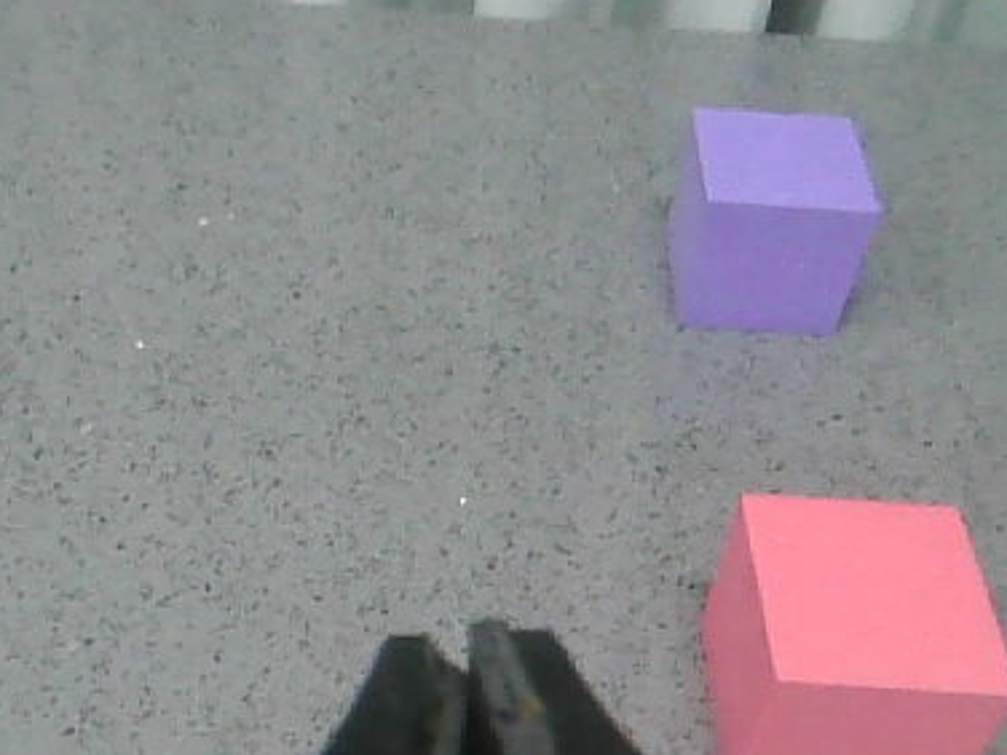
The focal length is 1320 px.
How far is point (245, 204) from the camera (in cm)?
52.8
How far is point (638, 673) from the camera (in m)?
0.389
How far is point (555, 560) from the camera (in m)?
0.415
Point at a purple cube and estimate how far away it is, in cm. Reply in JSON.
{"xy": [772, 215], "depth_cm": 45.6}
